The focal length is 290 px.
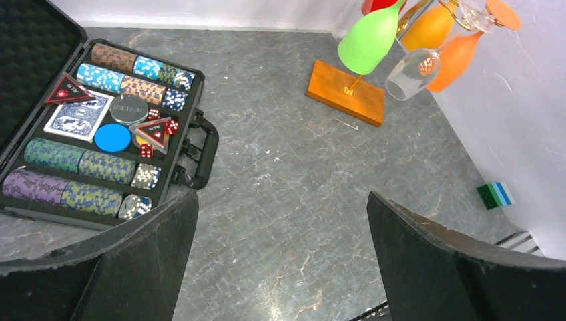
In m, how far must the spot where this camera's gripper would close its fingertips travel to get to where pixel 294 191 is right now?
0.440

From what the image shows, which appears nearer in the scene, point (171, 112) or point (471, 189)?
point (171, 112)

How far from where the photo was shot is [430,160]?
2.519 feet

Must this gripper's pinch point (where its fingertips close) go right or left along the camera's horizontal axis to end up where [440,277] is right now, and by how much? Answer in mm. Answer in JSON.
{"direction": "right", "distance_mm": 44}

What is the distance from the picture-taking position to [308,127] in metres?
0.673

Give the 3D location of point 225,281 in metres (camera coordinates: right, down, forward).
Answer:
(-0.101, 0.197, 0.472)

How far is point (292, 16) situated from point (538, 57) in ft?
2.034

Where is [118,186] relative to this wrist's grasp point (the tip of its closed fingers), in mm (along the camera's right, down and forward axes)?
(-250, 18, 278)

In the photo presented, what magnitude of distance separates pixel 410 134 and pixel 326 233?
0.401 metres

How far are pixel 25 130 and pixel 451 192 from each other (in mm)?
878

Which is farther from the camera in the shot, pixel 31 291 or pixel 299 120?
pixel 299 120

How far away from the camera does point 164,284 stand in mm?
106

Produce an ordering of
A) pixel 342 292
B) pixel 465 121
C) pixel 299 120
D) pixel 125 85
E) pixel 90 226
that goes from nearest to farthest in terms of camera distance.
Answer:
pixel 90 226 → pixel 125 85 → pixel 342 292 → pixel 299 120 → pixel 465 121

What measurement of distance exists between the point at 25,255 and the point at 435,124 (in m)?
0.947

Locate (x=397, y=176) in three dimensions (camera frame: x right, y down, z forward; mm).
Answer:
(267, 37, 700)

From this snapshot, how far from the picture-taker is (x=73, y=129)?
438 millimetres

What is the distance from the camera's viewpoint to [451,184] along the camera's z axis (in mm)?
753

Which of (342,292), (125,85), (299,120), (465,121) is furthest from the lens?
(465,121)

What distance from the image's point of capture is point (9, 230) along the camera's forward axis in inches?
15.94

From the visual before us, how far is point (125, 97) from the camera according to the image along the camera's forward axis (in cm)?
48.6

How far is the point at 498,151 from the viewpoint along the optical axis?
80.3 centimetres

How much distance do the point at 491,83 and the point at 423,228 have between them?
35.36 inches

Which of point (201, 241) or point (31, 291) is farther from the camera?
point (201, 241)

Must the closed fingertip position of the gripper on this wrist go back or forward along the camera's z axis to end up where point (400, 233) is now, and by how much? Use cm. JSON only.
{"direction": "back", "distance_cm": 4.4}

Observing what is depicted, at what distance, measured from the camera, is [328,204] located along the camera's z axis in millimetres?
601

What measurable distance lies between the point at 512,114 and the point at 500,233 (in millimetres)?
312

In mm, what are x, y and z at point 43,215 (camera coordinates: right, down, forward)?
(-333, 74, 390)
